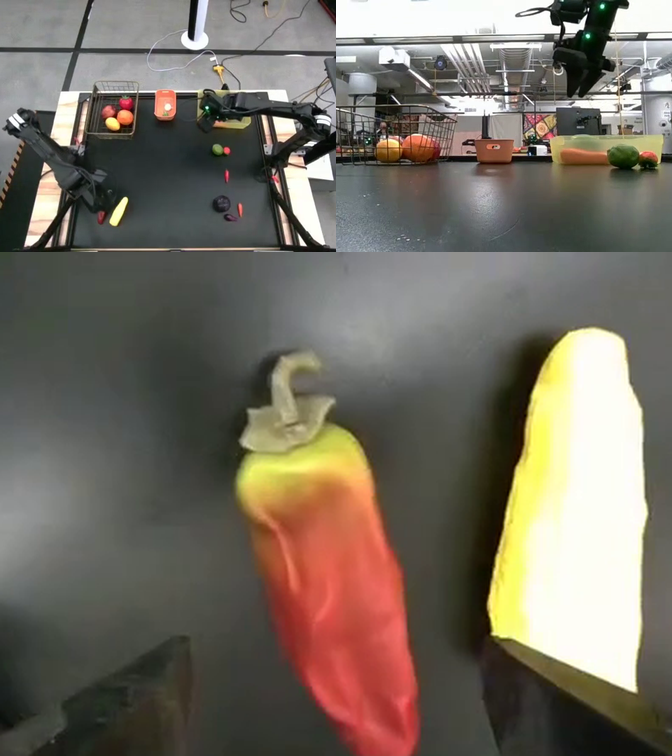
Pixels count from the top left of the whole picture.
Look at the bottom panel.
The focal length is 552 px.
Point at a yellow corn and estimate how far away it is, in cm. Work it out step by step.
Pixel: (574, 532)
Endpoints: (508, 501), (646, 513)
Size in the image = √((646 − 508)² + (513 − 501)²) = 139 px
Actual size ≈ 3.8 cm
Distance from the camera = focal length × actual size / size in the image = 552 × 3.8 / 139 = 15.1 cm
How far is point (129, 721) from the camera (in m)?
0.074
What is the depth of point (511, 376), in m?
0.163
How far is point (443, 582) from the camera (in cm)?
19.0
